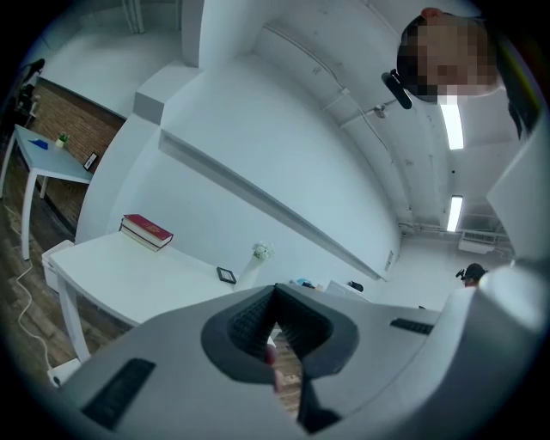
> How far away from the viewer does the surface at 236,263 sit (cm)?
roughly 130cm
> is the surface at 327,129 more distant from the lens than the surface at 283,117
yep
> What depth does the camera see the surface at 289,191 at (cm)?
roughly 134cm
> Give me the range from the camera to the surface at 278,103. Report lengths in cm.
roughly 121cm
